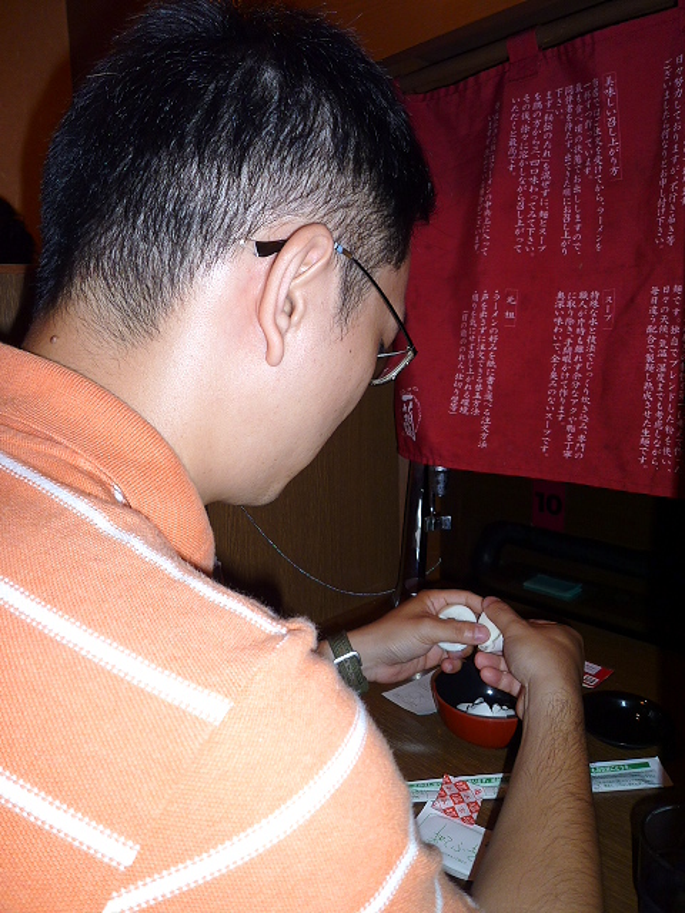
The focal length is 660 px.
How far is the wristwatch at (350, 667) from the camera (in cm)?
61.7
